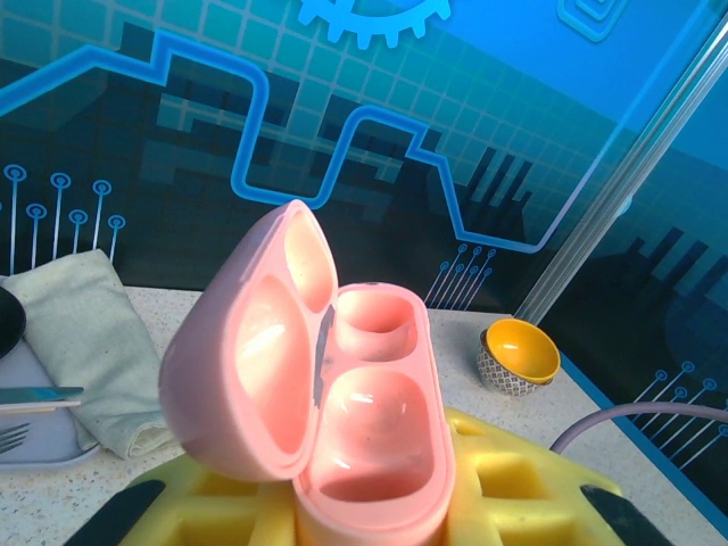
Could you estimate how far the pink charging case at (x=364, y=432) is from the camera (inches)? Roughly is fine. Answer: It's roughly 3 inches from the lens.
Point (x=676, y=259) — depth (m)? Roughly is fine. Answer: Somewhere near 0.73 metres.
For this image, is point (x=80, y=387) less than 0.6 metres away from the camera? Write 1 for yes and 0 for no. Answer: 1
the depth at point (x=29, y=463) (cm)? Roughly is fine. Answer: The camera is 33 centimetres from point (x=29, y=463).
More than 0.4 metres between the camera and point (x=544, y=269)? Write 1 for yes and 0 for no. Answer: 1
